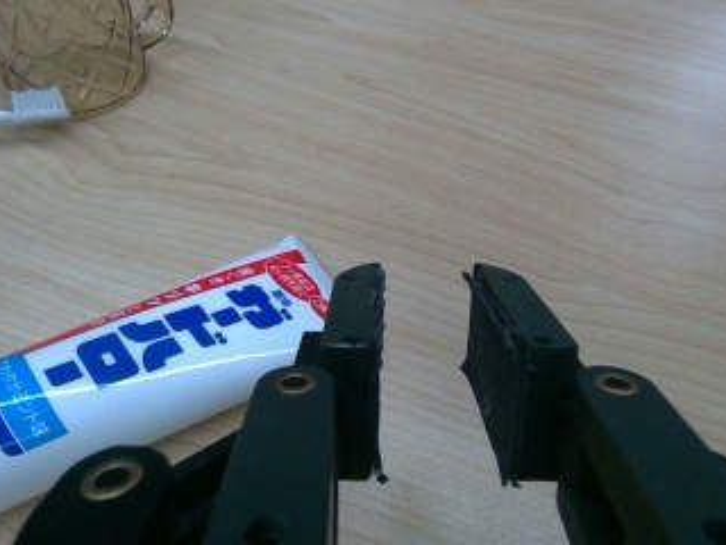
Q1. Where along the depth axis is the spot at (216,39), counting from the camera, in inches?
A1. approximately 12 in

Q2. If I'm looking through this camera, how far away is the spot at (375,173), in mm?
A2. approximately 239 mm

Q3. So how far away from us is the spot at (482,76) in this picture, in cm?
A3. approximately 29 cm

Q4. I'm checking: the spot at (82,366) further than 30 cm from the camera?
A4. no

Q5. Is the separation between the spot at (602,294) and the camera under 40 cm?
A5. yes

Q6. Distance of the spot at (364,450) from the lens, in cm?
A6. approximately 8 cm

